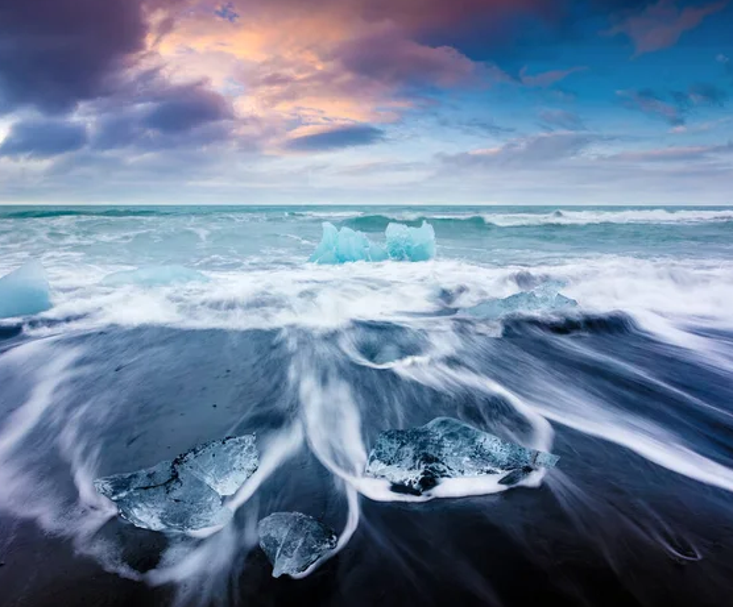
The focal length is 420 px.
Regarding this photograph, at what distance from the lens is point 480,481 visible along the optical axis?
8.52 ft

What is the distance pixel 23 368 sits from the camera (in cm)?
439

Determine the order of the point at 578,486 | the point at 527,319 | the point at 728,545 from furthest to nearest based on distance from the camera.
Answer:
the point at 527,319 → the point at 578,486 → the point at 728,545

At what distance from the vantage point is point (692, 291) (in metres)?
8.28

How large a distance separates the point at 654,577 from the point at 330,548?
5.06ft

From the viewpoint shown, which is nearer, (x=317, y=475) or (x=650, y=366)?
(x=317, y=475)

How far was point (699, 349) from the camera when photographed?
17.8 ft

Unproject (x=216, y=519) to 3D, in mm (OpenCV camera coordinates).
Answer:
(-817, 1178, 2262)

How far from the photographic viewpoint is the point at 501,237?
21817 millimetres

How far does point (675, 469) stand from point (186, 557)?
3089 mm

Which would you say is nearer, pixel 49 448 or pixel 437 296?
pixel 49 448

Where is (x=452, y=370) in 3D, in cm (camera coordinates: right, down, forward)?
(94, 74, 460)

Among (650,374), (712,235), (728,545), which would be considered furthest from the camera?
(712,235)

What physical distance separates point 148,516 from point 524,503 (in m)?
2.11

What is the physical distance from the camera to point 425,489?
255 centimetres

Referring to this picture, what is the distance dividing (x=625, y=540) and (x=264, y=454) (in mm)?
2199

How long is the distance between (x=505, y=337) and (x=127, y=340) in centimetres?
500

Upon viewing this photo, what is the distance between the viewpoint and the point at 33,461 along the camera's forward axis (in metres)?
2.82

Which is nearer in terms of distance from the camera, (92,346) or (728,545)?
(728,545)

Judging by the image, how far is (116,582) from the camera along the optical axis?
1.91m

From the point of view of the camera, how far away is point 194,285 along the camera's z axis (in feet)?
26.3

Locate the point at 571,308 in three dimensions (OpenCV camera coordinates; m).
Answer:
(3.27, 0.08, 6.74)

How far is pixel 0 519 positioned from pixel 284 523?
5.41ft
